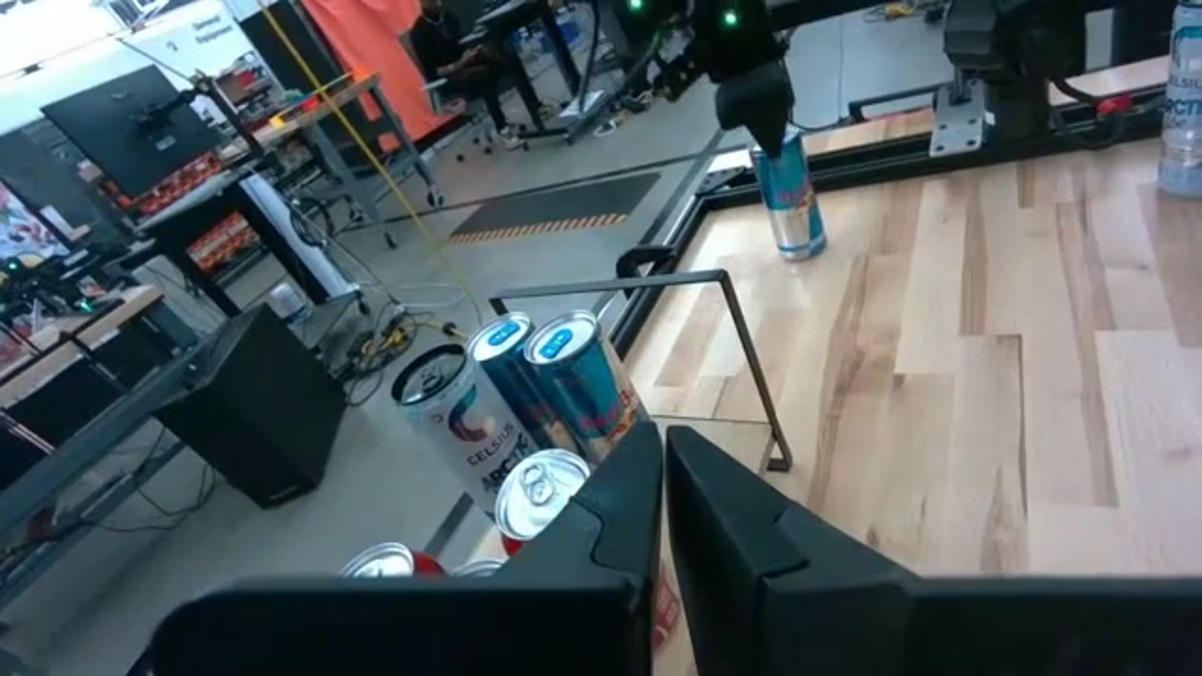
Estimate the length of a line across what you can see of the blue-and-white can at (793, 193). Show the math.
Physical size ≈ 4.8 cm
Opposite edges: (765, 200), (812, 189)
Size in pixels = √((812 − 765)² + (200 − 189)²) = 48 px
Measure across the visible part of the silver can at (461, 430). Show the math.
Physical size ≈ 5.0 cm
Opposite edges: (437, 450), (500, 398)
Size in pixels = √((500 − 437)² + (450 − 398)²) = 82 px
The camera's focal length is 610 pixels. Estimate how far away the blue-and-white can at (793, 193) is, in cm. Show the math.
Depth = focal length × physical size ÷ size in pixels = 610 × 4.8 ÷ 48 = 61.0 cm
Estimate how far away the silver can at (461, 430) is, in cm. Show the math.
Depth = focal length × physical size ÷ size in pixels = 610 × 5.0 ÷ 82 = 37.2 cm
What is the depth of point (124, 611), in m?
2.14
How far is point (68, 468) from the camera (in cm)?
218.8
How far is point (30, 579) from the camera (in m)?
2.23
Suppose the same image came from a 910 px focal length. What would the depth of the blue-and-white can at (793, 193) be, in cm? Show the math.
Depth = focal length × physical size ÷ size in pixels = 910 × 4.8 ÷ 48 = 91.0 cm
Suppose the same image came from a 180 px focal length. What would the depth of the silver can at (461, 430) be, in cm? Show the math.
Depth = focal length × physical size ÷ size in pixels = 180 × 5.0 ÷ 82 = 11.0 cm
